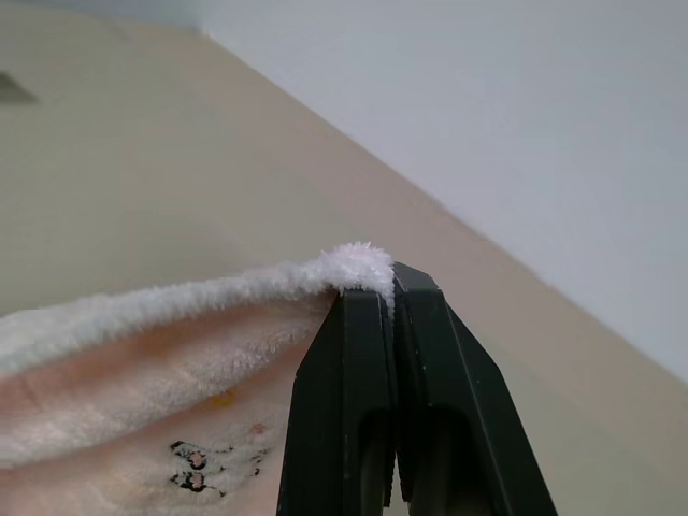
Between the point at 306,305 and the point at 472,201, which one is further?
the point at 472,201

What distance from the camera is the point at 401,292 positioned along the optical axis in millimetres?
79

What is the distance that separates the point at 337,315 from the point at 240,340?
2.5cm

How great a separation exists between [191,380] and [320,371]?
1.61 inches

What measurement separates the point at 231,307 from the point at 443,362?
41mm

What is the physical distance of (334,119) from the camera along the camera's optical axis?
67.7 cm

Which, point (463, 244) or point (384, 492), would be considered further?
point (463, 244)

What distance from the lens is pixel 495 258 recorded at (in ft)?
1.874

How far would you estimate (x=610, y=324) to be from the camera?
1.752 ft

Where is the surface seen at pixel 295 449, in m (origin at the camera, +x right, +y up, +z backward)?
(-0.006, -0.027, -0.058)

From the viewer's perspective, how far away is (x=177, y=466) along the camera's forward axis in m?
0.131

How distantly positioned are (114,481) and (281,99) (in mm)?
694

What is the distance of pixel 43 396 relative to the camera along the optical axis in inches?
3.79

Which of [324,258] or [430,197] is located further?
[430,197]

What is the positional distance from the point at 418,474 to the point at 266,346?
0.039 m

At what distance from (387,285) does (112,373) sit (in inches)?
2.52

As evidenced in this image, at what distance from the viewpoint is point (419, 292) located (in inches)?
3.06

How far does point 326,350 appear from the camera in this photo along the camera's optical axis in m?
0.070

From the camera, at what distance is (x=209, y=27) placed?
77.6cm

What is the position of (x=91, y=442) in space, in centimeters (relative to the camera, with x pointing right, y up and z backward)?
(-6.4, -4.8, -10.8)

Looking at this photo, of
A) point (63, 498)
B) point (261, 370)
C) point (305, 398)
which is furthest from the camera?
point (63, 498)

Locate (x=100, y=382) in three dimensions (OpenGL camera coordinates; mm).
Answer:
(-54, -28, -95)

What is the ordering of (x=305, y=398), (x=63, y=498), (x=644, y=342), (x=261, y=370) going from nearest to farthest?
(x=305, y=398), (x=261, y=370), (x=63, y=498), (x=644, y=342)
